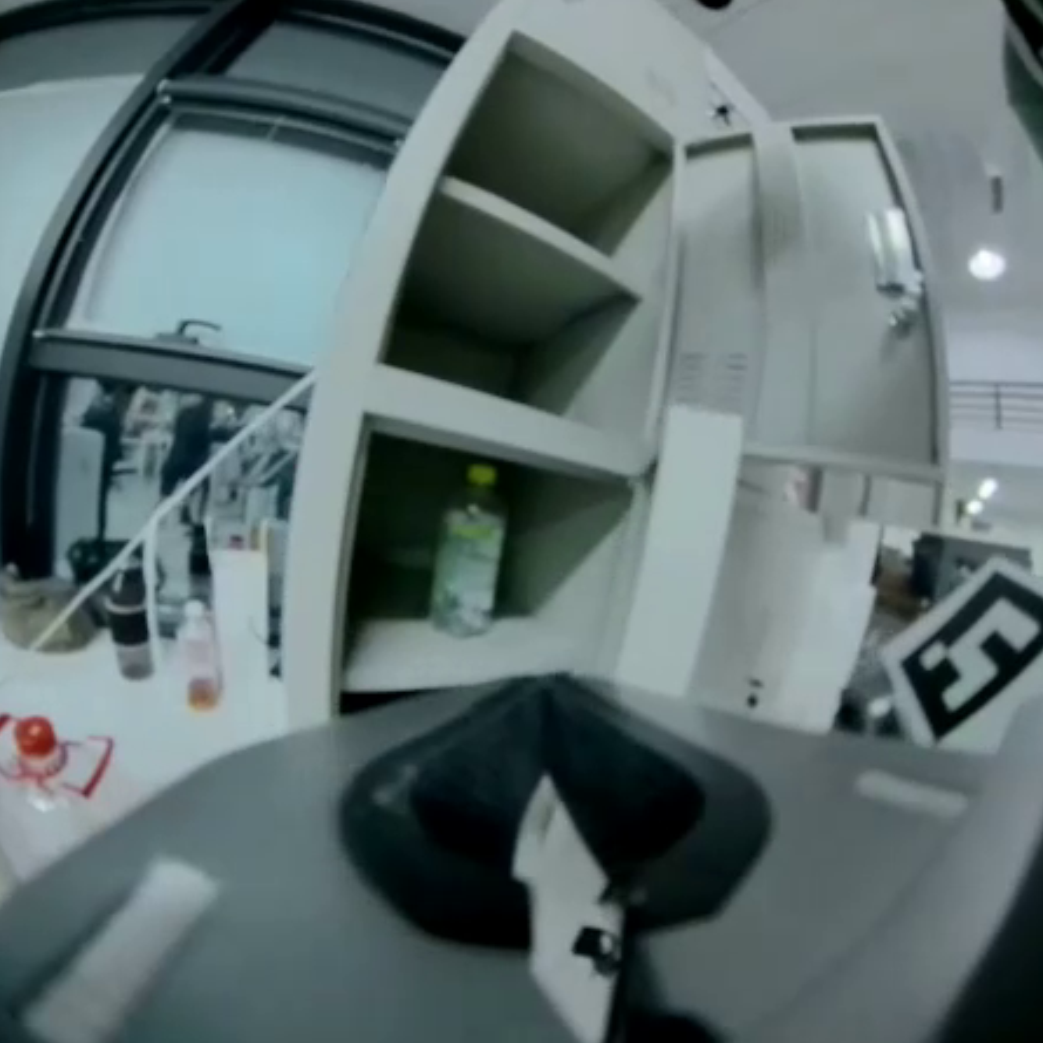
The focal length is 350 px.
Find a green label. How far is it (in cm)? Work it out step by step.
Pixel: (469, 547)
Opposite edges: (436, 543), (503, 553)
Apparent size = sqrt((503 - 436)^2 + (553 - 543)^2) = 68 px
Physical size ≈ 7.3 cm
Depth = focal length * physical size / apparent size = 350 * 7.3 / 68 = 37.6 cm
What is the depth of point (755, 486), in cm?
43.2
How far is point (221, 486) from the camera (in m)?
0.716
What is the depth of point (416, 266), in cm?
38.4
